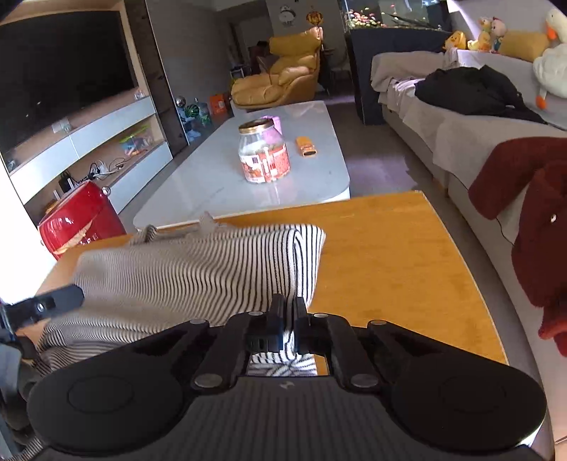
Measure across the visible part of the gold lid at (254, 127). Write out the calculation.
Actual span ≈ 8.2 cm
Endpoints: (239, 132), (273, 121)
Span in the image = √((273 − 239)² + (132 − 121)²) = 36 px
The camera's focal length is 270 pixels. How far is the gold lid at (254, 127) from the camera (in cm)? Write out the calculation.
Depth = focal length × actual span / span in the image = 270 × 8.2 / 36 = 61.5 cm
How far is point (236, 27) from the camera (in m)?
4.538
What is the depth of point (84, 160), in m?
1.654
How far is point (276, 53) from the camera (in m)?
2.239
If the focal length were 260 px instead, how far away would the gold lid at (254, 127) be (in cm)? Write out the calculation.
Depth = focal length × actual span / span in the image = 260 × 8.2 / 36 = 59.2 cm
